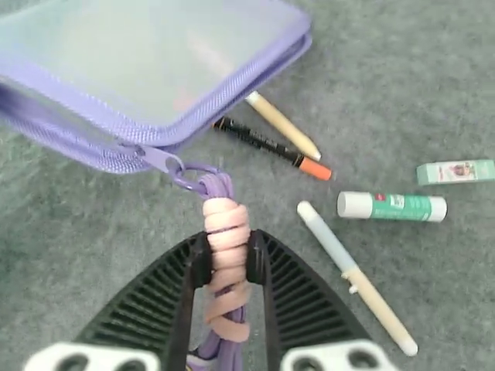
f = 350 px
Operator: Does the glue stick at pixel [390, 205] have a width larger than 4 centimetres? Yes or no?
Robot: No.
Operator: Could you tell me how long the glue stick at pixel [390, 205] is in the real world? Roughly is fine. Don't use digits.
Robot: Eight centimetres.
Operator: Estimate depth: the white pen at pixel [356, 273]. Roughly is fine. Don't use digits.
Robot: Twenty-six centimetres.
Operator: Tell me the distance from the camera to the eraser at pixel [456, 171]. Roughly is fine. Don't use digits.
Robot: Twenty-seven centimetres.
